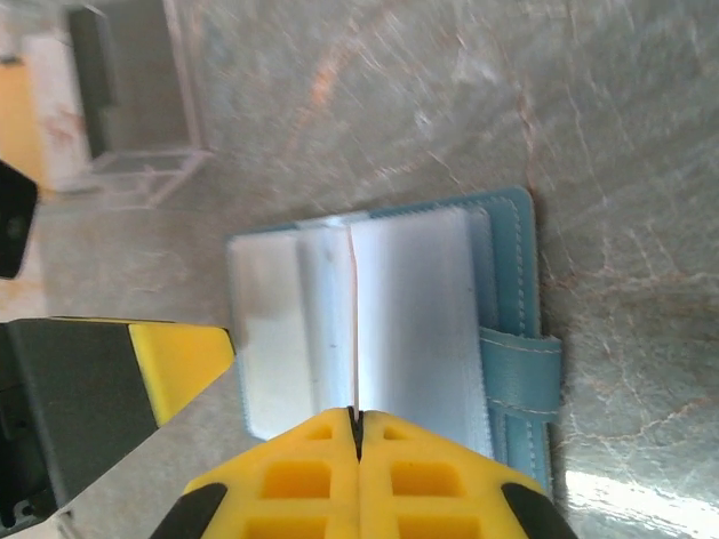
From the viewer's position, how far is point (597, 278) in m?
0.112

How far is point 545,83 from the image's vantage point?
0.116 metres

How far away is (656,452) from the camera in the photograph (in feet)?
0.350

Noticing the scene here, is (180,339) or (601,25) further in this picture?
(180,339)

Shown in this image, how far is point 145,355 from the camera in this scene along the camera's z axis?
14.6 centimetres

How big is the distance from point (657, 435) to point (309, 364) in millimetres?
118

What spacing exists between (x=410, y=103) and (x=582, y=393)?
10.1cm

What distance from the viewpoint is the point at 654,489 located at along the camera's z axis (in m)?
0.108

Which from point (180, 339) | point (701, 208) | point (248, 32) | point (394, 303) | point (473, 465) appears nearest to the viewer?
point (473, 465)

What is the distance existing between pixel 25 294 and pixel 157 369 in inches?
23.25

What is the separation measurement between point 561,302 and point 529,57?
6.6 cm

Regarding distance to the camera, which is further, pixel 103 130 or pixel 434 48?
pixel 103 130

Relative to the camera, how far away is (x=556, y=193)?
11.7cm

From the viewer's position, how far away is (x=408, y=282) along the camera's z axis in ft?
0.401

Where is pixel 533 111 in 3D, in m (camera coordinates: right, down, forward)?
(0.047, -0.043, 0.119)

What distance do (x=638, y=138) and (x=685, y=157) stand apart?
0.035 ft

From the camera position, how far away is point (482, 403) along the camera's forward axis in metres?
0.120

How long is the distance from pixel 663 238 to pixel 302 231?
120 millimetres

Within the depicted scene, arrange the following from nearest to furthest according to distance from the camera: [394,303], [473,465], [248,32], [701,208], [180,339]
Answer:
[473,465] < [701,208] < [394,303] < [180,339] < [248,32]

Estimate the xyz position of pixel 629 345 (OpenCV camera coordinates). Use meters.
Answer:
(0.066, 0.019, 0.109)

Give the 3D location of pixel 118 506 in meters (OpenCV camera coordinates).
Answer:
(-0.228, 0.224, 0.421)

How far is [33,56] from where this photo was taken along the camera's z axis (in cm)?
25.2

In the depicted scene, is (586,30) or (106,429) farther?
(106,429)
